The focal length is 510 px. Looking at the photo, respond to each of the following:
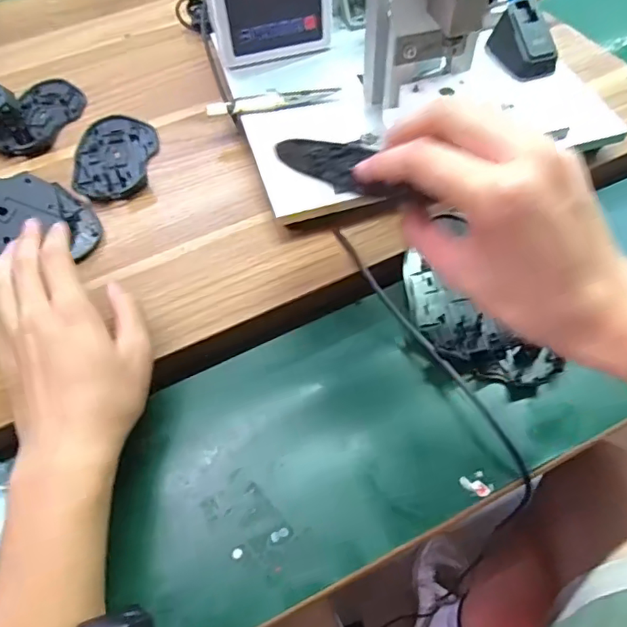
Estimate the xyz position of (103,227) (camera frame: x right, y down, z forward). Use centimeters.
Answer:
(-17.7, -7.1, 43.3)

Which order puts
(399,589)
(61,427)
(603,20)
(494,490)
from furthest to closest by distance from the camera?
(603,20) > (399,589) > (494,490) > (61,427)

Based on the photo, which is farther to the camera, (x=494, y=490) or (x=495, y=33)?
(x=495, y=33)

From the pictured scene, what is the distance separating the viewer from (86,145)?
0.496 metres

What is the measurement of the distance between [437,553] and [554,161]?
0.860 meters

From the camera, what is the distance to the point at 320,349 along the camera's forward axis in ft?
1.256

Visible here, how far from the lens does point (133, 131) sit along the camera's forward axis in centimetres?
50.4

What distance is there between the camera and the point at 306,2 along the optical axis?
49.0 cm

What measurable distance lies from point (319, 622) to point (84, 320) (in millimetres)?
335

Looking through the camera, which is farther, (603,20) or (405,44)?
(603,20)

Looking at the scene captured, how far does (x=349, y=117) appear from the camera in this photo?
46.6cm

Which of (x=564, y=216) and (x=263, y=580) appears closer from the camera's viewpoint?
(x=564, y=216)

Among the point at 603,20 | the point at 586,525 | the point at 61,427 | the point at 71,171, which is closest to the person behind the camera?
the point at 61,427

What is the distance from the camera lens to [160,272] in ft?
1.248

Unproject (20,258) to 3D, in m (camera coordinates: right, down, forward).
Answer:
(-0.198, -0.037, 0.347)

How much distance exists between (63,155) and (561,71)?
0.468 m

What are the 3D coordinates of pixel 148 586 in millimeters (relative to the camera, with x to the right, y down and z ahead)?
(-98, 162, 292)

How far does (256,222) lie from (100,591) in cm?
28.5

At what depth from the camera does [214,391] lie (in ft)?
1.192

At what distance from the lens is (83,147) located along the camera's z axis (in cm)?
49.3

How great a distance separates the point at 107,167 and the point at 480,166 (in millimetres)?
366

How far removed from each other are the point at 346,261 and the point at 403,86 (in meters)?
0.146

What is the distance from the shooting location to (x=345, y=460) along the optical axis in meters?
0.342
